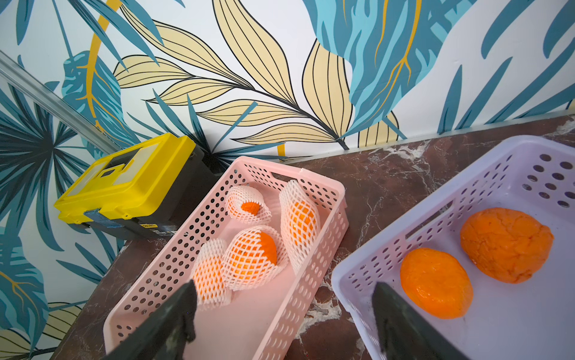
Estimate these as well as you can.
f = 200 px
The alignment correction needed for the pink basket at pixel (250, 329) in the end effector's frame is 4.7cm to the left and 22.5cm down.
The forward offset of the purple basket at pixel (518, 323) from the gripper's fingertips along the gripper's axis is 5.4cm.
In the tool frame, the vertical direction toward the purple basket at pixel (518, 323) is down.
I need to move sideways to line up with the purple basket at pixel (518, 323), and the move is 22.5cm to the right.
